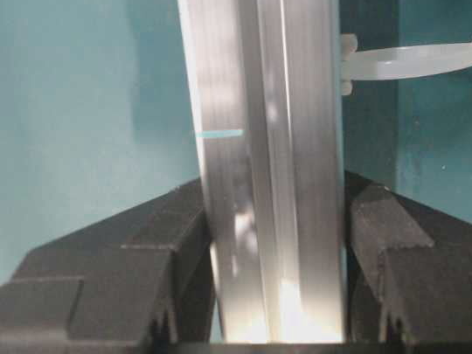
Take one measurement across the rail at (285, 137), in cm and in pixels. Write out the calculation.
Actual span ≈ 3.0 cm
Opposite edges: (196, 140), (340, 136)
Span in pixels = √((340 − 196)² + (140 − 136)²) = 144 px
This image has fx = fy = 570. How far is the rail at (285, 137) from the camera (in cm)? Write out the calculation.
Distance = focal length × actual span / span in pixels = 570 × 3.0 / 144 = 11.9 cm
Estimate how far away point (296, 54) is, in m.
0.11
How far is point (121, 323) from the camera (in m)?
0.08
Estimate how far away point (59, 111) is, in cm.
17.7
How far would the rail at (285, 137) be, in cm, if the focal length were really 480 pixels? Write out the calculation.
Distance = focal length × actual span / span in pixels = 480 × 3.0 / 144 = 10.0 cm
